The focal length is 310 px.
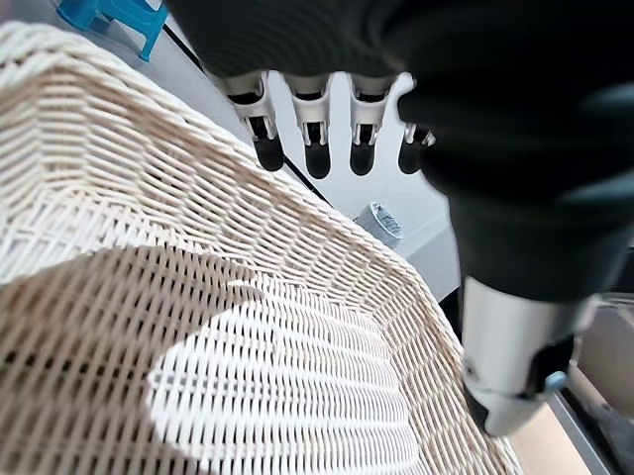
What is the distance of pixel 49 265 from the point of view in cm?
13.2

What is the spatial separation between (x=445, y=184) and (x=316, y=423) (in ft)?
0.60

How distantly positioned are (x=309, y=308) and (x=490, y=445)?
0.17 meters

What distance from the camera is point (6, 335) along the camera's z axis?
0.11 meters

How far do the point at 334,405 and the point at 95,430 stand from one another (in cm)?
14.0

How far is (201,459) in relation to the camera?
0.13 meters

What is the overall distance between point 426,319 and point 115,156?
0.917ft

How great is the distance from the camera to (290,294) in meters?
0.24

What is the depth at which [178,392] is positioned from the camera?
14.2 cm

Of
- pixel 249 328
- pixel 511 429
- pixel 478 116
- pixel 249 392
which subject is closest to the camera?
pixel 478 116

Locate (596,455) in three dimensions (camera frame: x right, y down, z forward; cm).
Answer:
(33.9, 24.9, 38.0)

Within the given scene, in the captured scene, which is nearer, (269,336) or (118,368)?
(118,368)

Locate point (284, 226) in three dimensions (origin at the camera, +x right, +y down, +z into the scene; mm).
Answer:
(-28, -22, 226)

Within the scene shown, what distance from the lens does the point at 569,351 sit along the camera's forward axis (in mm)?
66

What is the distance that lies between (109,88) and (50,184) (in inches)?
2.13

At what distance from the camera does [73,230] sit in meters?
0.15

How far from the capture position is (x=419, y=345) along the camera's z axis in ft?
0.97

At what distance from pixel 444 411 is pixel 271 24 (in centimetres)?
28.4

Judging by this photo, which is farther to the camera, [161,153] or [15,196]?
[161,153]

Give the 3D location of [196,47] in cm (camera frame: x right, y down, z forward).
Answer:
(-3.1, -5.1, 7.5)

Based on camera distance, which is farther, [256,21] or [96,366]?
[96,366]

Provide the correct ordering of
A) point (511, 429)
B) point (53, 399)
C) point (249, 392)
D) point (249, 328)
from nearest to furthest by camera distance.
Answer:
1. point (511, 429)
2. point (53, 399)
3. point (249, 392)
4. point (249, 328)

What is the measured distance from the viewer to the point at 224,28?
0.07 meters
